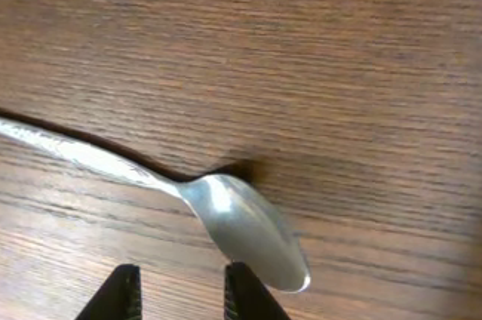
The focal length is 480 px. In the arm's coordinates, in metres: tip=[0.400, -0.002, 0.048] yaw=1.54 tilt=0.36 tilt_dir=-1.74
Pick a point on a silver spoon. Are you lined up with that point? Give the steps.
Silver spoon: at (242, 221)
Where the gripper would land: (249, 165)
Offset right in the picture ~ 0.000 m
Offset up in the picture ~ -0.016 m
Picture right, in the arm's axes = (cos(yaw), sin(yaw)) = (cos(1.54), sin(1.54)) = (0.031, 1.000)
Picture up, in the arm's axes = (-sin(yaw), cos(yaw)) = (-1.000, 0.031)
Move = offset right * picture right + offset up * picture up = 0.000 * (0.031, 1.000) + (-0.016) * (-1.000, 0.031) = (0.016, 0.000) m
Target = tip + move = (0.400, -0.002) + (0.016, 0.000) = (0.416, -0.002) m
Length of the move = sqrt(0.016**2 + 0.000**2) = 0.016 m
Lined up (within 0.02 m)? 0.016 < 0.02, so yes
